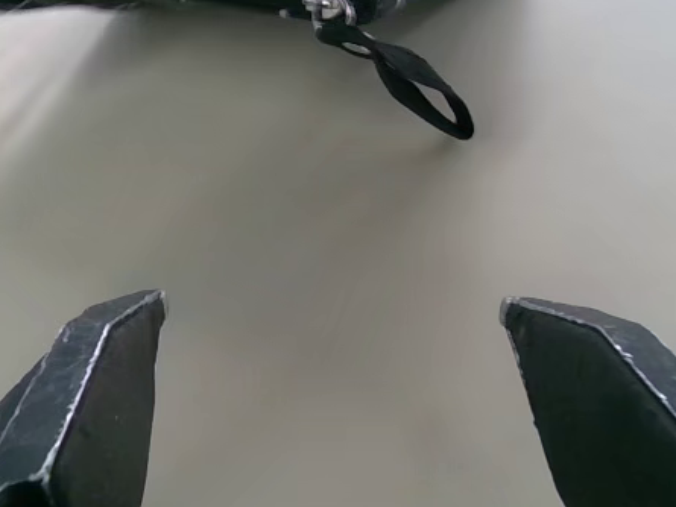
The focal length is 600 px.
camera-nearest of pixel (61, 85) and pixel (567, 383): pixel (567, 383)
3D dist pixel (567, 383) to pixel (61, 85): 27.2 centimetres
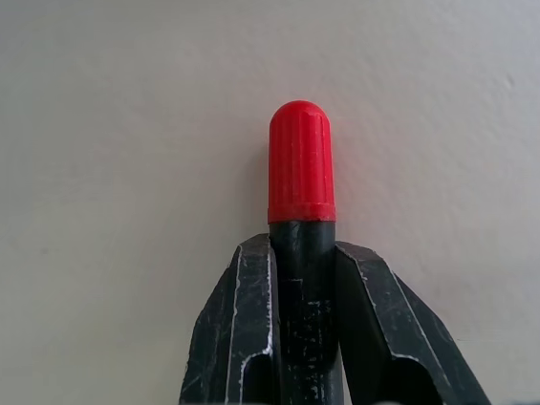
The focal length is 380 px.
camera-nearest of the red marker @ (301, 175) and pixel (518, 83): the red marker @ (301, 175)
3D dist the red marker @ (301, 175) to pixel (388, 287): 3.4 centimetres
